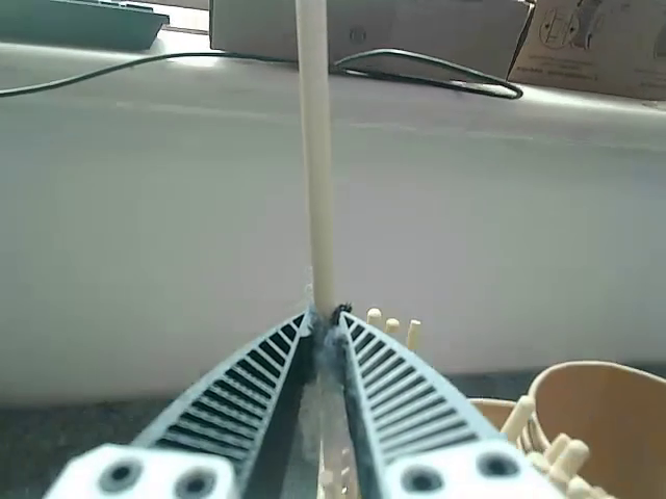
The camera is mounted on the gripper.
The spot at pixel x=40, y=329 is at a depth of 339 mm.
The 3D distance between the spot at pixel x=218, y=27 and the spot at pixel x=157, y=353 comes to 245 mm.
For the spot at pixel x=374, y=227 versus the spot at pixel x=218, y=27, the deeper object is the spot at pixel x=374, y=227.
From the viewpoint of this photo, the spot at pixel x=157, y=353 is 371 mm away.
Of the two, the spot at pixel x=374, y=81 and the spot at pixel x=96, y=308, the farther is the spot at pixel x=96, y=308.
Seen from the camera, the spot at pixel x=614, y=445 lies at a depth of 199 mm.
